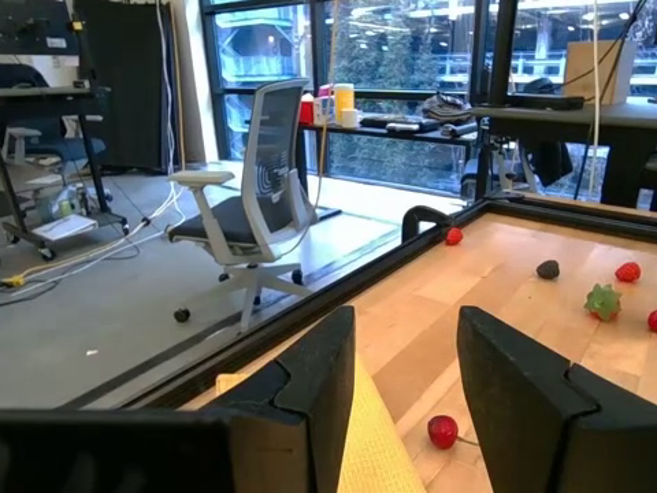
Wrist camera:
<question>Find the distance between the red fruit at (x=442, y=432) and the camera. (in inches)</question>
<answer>12.0</answer>
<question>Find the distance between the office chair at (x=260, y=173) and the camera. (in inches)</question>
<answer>70.2</answer>
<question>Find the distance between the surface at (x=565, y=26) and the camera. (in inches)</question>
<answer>121.3</answer>
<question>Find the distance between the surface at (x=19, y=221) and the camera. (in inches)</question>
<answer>118.8</answer>
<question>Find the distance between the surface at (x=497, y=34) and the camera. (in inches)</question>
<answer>41.4</answer>
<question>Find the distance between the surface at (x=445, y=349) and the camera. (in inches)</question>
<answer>16.4</answer>
